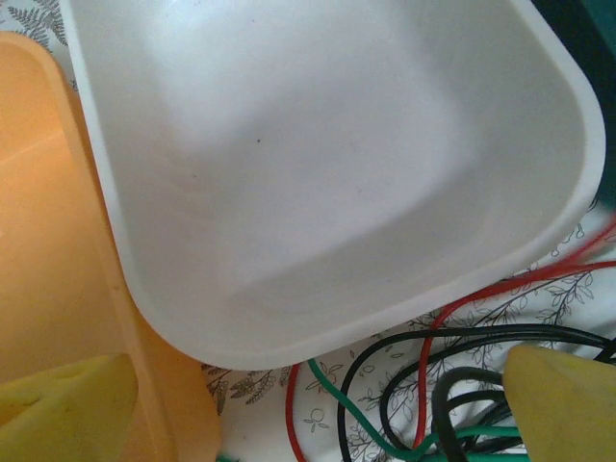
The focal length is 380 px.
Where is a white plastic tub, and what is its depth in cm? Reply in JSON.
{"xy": [323, 168], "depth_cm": 19.2}
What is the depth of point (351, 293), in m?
0.176
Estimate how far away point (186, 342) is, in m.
0.118
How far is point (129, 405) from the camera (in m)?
0.093
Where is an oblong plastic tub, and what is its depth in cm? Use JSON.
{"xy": [67, 308], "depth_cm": 19.8}
